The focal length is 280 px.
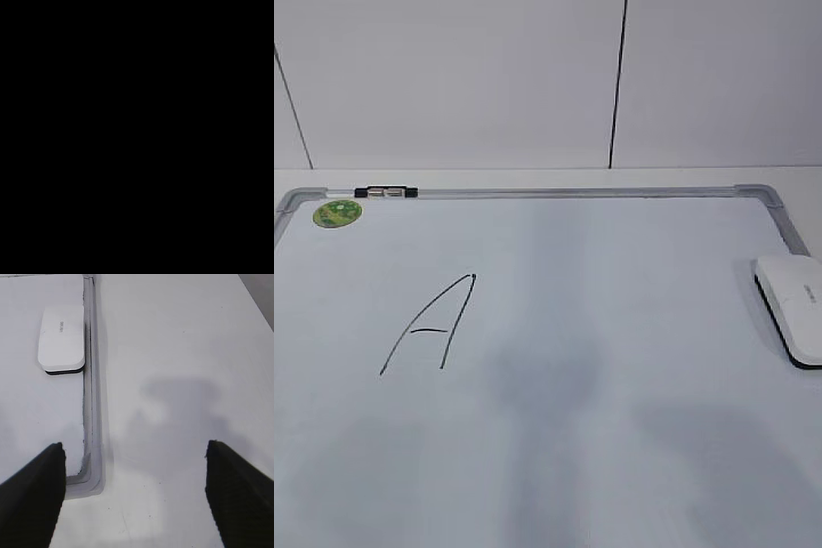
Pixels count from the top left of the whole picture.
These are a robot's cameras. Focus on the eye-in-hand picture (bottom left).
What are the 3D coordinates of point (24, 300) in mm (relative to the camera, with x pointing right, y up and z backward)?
(-200, 197, -498)

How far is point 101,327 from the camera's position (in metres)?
0.462

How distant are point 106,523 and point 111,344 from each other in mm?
264

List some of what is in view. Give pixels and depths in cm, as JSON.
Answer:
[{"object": "eraser", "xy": [62, 338], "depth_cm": 39.2}, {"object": "blackboard", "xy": [94, 471], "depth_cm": 30.6}]

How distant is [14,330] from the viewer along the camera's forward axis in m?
0.451

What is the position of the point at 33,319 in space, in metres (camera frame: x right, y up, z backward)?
(-0.173, 0.154, -0.467)

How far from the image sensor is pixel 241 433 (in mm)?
350

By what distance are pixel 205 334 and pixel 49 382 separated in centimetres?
25.7

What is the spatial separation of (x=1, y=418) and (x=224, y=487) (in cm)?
32.2

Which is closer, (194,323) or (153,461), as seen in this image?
(153,461)

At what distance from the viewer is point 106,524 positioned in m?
0.290

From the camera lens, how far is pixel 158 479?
317mm

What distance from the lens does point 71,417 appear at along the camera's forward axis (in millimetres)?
353

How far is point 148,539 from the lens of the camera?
0.283 m

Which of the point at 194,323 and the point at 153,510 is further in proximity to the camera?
the point at 194,323

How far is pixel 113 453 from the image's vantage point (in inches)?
13.15

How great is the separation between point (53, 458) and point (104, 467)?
0.225m

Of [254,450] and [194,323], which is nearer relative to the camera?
[254,450]
